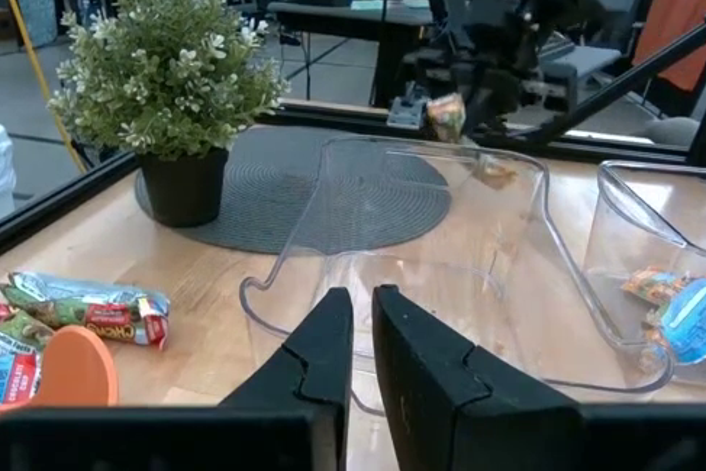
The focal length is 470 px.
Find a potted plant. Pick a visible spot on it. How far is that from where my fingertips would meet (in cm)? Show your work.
Where the fingertips would meet: pixel (357, 301), depth ≈ 11.0 cm
Potted plant: pixel (167, 77), depth ≈ 36.0 cm
Ahead = object depth − fingertip depth = 36.0 − 11.0 = 25.0 cm
Right of the fingertips ≈ -12.3 cm
Down from the fingertips ≈ -12.8 cm
Straight-line distance = √(ahead² + right² + down²) = √(25.0² + (-12.3)² + (-12.8)²) = 30.7 cm
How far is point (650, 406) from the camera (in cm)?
3.6
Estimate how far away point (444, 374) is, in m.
0.07
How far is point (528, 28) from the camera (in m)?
0.48
